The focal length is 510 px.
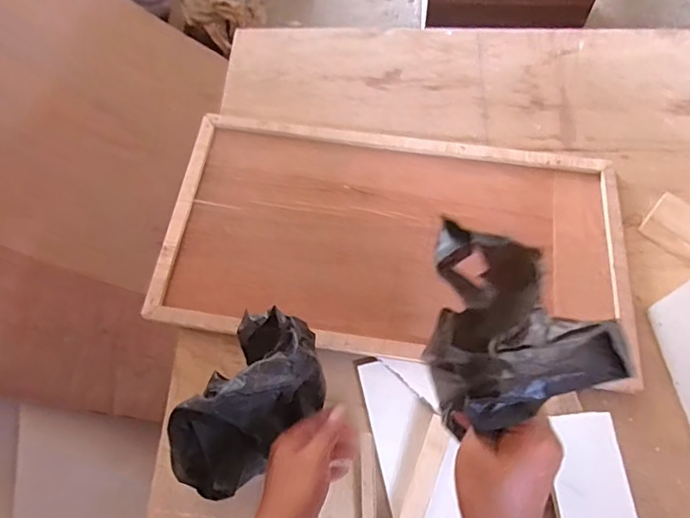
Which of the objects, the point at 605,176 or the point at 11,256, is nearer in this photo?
the point at 605,176

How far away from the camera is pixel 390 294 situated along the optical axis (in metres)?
0.68

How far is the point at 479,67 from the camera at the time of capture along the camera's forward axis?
0.82m

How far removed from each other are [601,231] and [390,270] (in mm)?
289

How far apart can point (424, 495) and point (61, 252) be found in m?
0.97

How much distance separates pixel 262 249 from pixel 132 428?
61.2 cm

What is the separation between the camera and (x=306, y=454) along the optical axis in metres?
0.47

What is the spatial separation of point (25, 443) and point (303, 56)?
33.92 inches

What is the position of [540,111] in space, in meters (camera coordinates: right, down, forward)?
(0.301, -0.227, 0.782)

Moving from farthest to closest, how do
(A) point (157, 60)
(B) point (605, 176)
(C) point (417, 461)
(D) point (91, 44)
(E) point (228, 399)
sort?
(A) point (157, 60)
(D) point (91, 44)
(B) point (605, 176)
(C) point (417, 461)
(E) point (228, 399)

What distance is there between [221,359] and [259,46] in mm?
535

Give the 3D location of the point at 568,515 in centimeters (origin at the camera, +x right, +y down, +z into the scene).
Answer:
(23.9, 27.3, 54.4)

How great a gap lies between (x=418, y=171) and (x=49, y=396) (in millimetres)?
819

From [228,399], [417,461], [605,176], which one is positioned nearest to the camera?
[228,399]

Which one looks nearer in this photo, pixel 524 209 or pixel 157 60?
pixel 524 209

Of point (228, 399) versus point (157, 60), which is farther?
point (157, 60)

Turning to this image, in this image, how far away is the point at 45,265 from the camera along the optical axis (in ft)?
3.60

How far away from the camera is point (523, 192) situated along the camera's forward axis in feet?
2.38

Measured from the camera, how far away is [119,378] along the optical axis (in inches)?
46.09

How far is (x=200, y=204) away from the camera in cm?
71.8

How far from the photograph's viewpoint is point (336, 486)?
55.6 centimetres

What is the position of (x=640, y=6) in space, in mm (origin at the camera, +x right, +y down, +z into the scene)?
(965, -822, 1661)

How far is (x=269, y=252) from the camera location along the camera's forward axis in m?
0.70
